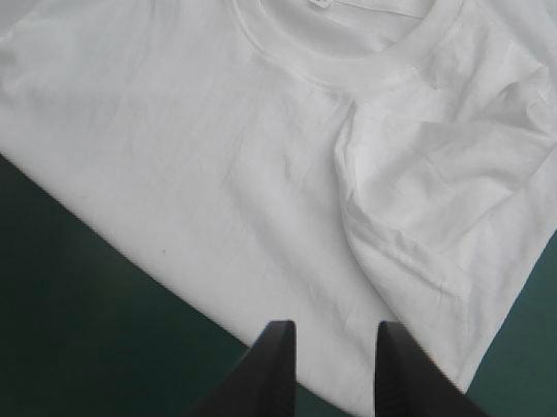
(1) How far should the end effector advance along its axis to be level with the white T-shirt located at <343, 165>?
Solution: The white T-shirt located at <343, 165> is 226 millimeters ahead.
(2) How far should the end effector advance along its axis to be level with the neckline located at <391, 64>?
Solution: The neckline located at <391, 64> is 265 millimeters ahead.
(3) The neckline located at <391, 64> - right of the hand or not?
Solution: Yes
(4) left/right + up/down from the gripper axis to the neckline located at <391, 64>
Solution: Aligning the claw with the neckline located at <391, 64> in the gripper's own frame takes 40 millimeters to the right and 51 millimeters up.
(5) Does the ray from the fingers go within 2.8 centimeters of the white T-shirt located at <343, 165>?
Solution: Yes
